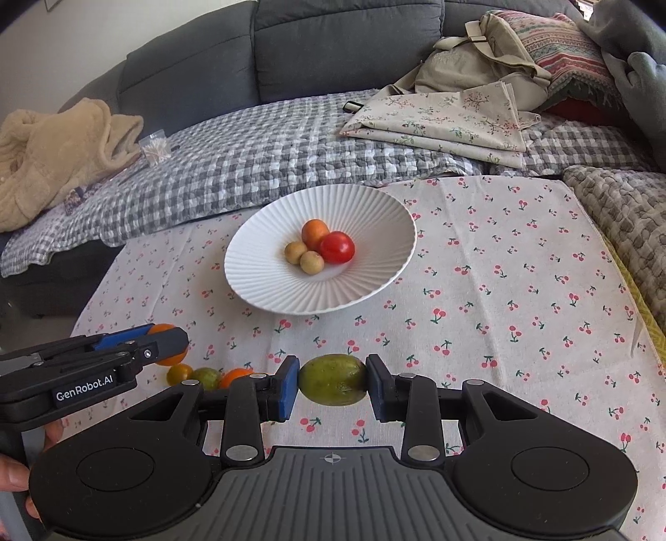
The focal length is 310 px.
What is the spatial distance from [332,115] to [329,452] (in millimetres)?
694

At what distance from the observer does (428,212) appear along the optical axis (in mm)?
392

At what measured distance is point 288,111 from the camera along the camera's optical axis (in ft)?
2.313

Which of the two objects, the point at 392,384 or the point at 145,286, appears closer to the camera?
the point at 392,384

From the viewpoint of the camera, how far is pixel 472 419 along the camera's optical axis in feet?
0.237

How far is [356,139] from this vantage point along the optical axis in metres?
0.475

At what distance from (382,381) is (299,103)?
84.5cm

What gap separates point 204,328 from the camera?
0.336 m

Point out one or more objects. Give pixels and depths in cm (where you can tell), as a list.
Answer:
- yellow-green fruit (179, 373)
- red tomato (337, 246): 33.6 cm
- white ribbed bowl (258, 287): 31.6 cm
- small orange fruit (234, 377)
- green fruit (333, 386): 12.2 cm

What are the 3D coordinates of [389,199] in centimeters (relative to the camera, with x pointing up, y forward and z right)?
(10.8, 36.2, 6.7)

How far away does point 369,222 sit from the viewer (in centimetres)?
36.6

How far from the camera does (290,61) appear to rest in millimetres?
736

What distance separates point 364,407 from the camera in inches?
9.43

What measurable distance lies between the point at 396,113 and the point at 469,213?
270 millimetres

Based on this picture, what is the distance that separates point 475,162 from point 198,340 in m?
0.465

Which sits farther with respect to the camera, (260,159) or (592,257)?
(260,159)

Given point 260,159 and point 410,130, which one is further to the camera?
point 260,159

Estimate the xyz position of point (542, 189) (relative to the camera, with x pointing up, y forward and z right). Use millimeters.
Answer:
(141, 356, 298)
